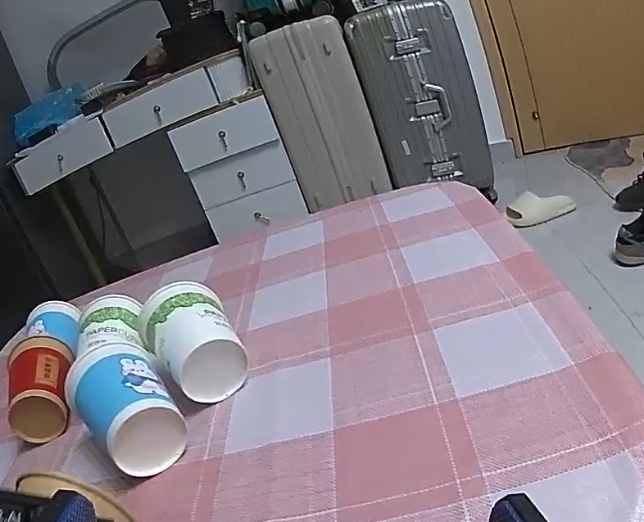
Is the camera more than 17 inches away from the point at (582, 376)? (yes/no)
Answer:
No
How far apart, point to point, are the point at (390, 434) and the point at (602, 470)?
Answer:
It's about 4.7 inches.
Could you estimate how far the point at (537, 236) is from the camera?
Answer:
I'd estimate 57.8 inches.
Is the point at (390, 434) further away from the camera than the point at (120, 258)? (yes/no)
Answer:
No
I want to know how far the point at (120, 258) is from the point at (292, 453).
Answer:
I get 88.2 inches.
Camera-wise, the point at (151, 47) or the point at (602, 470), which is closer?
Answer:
Closer: the point at (602, 470)
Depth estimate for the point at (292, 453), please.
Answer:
Depth: 10.9 inches.
